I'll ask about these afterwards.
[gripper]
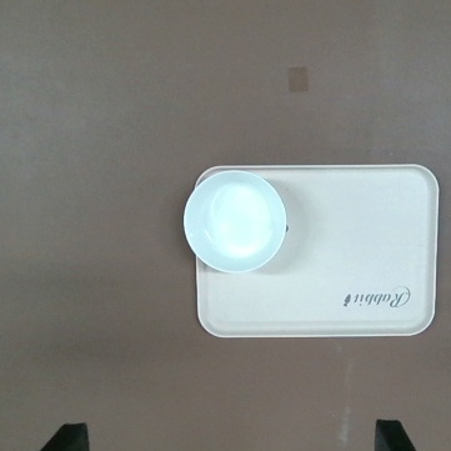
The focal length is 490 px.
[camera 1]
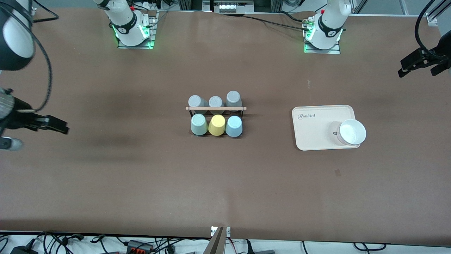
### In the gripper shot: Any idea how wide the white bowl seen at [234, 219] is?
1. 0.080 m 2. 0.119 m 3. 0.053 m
2

